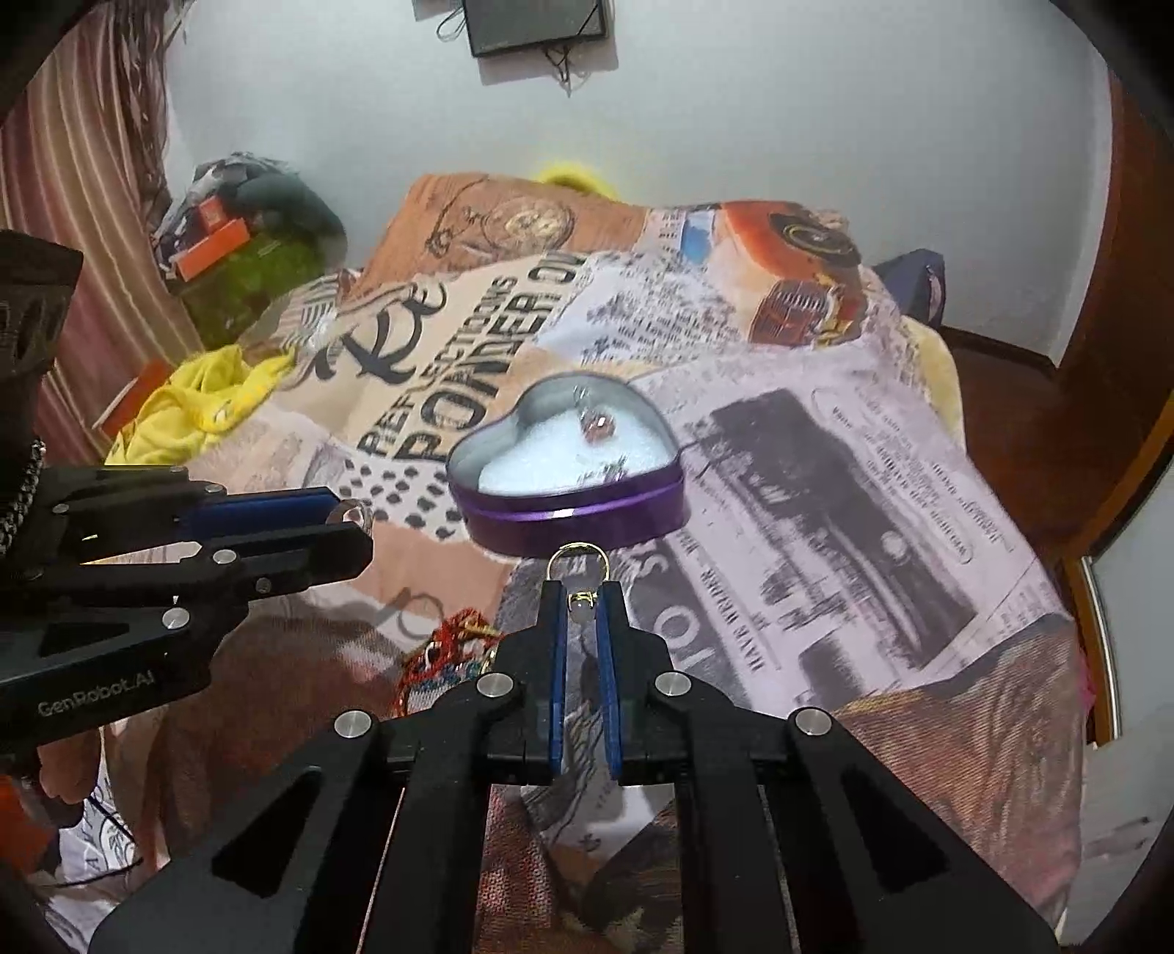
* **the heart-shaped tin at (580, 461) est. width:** 3.8 in
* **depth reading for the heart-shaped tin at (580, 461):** 8.0 in
